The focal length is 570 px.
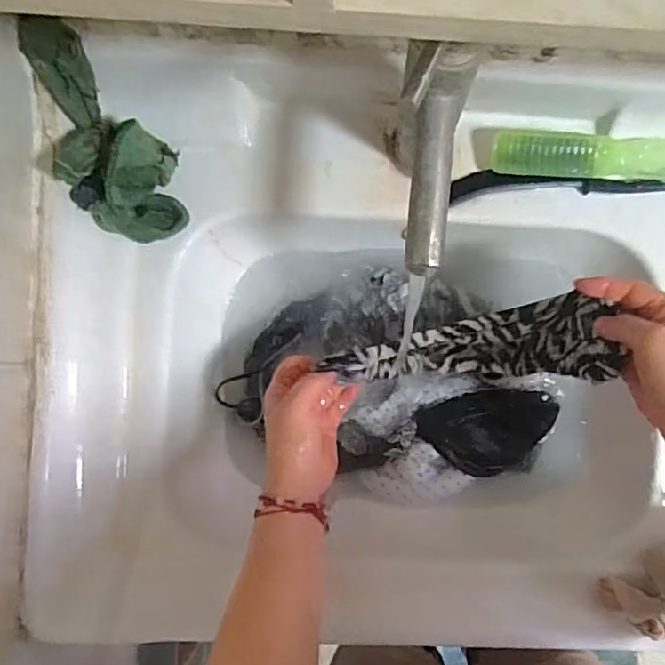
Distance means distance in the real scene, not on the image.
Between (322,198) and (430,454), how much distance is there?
0.835ft

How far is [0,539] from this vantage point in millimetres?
433

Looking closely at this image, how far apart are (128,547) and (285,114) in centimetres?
37.8

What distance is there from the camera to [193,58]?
1.552 feet

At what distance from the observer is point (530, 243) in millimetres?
553

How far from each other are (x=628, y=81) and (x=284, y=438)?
384 millimetres

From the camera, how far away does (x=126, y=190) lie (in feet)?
1.567

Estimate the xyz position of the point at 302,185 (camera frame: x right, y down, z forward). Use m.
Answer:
(-0.023, -0.124, 0.510)

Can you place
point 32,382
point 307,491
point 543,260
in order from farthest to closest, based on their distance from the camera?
point 543,260, point 32,382, point 307,491

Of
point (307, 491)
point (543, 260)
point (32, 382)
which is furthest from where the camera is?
point (543, 260)

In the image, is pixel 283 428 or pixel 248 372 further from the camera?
pixel 248 372

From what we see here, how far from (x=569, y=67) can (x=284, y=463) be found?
37.3 centimetres

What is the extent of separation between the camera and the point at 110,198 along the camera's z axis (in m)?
0.462

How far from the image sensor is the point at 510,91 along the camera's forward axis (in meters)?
0.469

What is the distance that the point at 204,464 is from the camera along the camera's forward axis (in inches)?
21.25

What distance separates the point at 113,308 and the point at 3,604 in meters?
0.235

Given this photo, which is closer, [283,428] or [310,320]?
[283,428]

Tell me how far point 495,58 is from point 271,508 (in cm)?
37.9

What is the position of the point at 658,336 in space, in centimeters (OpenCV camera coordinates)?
(21.8, 0.3, 36.4)

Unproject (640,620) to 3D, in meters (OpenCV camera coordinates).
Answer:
(0.255, 0.240, 0.434)

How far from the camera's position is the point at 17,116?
0.468 metres

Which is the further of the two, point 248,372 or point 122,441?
point 248,372

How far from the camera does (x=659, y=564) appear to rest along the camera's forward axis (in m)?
0.428
